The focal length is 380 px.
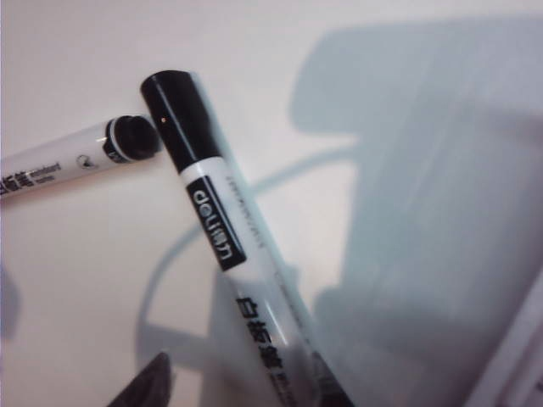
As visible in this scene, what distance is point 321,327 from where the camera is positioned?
0.372 feet

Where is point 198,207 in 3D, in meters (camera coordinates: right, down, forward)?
(-0.023, 0.001, 0.116)

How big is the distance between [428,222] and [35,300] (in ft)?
0.508

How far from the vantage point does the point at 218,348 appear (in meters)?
0.127

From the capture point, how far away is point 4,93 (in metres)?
0.161

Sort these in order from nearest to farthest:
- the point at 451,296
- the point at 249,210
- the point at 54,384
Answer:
1. the point at 451,296
2. the point at 249,210
3. the point at 54,384

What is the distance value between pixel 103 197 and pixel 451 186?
0.117 m

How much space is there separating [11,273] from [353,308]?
0.145 meters

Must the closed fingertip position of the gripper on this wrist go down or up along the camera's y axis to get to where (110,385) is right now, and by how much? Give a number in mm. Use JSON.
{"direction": "down", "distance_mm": 32}

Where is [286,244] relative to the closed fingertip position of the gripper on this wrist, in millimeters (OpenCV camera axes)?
(12, -24, 21)

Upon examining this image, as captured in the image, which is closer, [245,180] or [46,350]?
[245,180]

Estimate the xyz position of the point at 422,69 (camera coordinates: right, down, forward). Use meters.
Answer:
(0.038, -0.034, 0.100)

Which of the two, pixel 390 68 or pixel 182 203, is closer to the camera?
pixel 390 68

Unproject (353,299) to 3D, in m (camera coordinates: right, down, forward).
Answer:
(0.022, 0.028, 0.110)

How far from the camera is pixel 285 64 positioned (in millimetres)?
114

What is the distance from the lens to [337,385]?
83mm

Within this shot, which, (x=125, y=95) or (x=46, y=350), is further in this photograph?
(x=46, y=350)

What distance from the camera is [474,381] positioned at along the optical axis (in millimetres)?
99

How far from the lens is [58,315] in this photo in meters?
0.154

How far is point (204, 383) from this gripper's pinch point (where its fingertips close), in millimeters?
44

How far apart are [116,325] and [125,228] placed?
0.036 m

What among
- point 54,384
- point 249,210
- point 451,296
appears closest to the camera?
point 451,296

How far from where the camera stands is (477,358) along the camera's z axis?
0.323ft

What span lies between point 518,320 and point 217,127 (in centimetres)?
9.8

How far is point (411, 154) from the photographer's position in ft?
0.335

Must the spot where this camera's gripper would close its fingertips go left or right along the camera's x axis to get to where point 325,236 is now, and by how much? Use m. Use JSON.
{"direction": "right", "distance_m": 0.023}

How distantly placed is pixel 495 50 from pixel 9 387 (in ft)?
0.723
